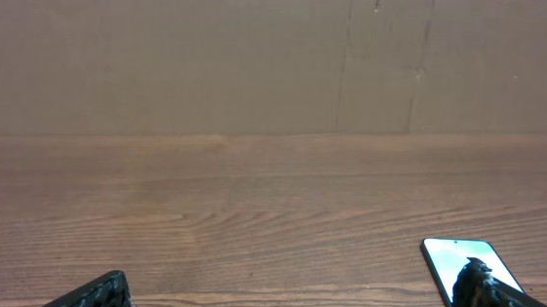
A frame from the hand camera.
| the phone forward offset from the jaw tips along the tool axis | 192 mm |
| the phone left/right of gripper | right |
